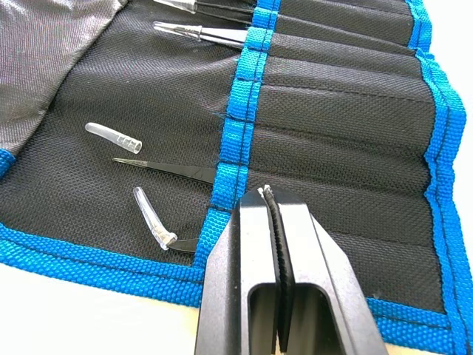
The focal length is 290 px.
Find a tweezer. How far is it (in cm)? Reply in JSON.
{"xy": [233, 38], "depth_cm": 14.1}
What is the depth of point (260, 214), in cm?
7.5
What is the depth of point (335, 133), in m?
0.11
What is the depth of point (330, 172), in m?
0.11
